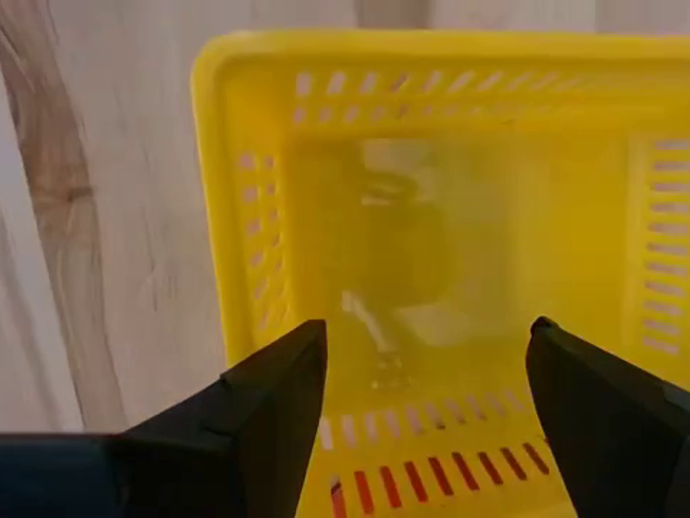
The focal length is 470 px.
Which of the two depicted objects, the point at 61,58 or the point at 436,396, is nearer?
the point at 61,58

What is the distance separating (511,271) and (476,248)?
0.052 ft

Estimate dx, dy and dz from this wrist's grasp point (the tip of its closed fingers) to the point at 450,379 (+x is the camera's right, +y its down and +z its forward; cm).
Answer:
(1.7, 2.3, 5.6)

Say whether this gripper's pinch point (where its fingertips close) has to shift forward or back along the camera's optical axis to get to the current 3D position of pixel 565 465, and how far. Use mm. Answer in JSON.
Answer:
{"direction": "back", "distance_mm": 24}

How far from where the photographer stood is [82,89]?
13.3cm

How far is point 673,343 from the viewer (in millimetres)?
155

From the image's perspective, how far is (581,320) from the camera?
16.6 centimetres

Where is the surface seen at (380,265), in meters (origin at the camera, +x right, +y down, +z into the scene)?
(0.012, 0.002, 0.152)

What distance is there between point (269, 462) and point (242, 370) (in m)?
0.02

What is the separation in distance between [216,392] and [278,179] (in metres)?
0.08

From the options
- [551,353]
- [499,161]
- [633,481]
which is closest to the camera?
[633,481]

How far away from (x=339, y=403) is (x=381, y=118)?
9.4 centimetres

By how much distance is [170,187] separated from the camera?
0.462ft

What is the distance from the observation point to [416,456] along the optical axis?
14.9 centimetres

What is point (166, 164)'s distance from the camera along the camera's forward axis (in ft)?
0.46

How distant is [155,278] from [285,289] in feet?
0.13

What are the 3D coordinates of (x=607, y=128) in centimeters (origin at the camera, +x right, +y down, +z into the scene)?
(9.1, -4.5, 15.3)

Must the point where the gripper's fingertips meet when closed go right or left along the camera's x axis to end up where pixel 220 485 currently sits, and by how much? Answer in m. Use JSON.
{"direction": "left", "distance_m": 0.036}

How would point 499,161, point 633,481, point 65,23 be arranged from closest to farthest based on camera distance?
point 633,481, point 65,23, point 499,161

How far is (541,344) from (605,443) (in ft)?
0.09

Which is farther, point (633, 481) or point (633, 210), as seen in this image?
point (633, 210)

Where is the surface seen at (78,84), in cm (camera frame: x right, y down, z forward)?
(-7.2, -4.7, 13.3)

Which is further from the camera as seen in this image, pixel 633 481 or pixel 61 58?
pixel 61 58

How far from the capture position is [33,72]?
131mm

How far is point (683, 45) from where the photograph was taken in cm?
8.8

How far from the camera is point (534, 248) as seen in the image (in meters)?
0.16

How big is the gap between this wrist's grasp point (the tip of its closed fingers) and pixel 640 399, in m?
0.05
